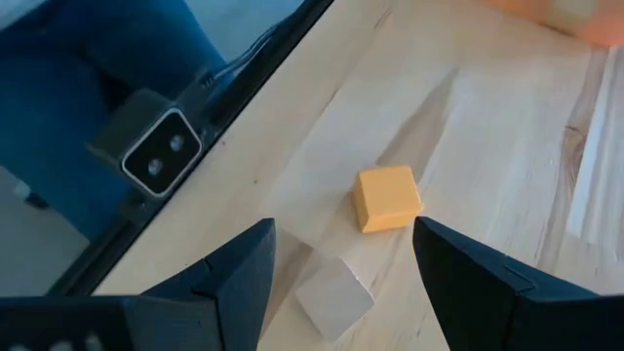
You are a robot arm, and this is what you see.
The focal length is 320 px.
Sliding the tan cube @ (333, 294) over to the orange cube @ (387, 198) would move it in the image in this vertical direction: up.
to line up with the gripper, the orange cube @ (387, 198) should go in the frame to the left.
